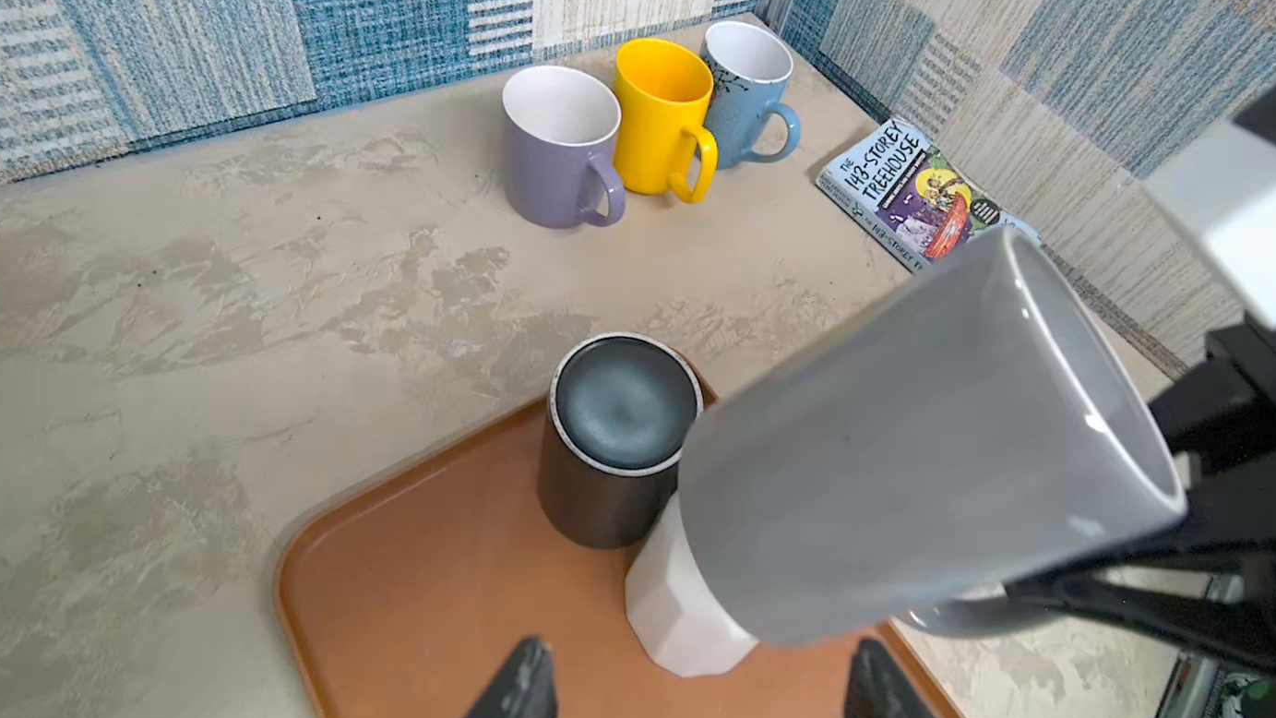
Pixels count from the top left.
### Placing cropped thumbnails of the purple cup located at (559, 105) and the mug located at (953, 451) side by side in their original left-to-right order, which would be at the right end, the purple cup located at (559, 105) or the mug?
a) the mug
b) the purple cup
a) the mug

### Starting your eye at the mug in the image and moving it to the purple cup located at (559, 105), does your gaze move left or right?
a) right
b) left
b) left

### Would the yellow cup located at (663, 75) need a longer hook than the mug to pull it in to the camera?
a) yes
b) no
a) yes

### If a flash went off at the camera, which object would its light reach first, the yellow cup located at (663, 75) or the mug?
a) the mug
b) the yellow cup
a) the mug

